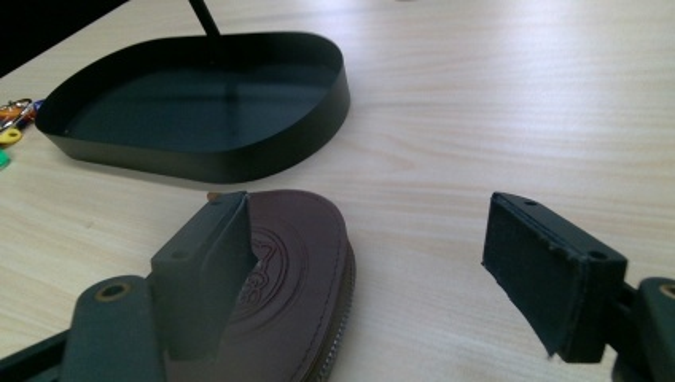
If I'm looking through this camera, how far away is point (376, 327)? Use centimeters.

15.3 centimeters.

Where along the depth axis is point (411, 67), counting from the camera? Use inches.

11.2 inches.

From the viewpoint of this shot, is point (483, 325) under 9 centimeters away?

Nope.

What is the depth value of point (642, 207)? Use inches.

6.5 inches.

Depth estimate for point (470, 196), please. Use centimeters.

18.9 centimeters.

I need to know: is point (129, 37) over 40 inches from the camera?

Nope.

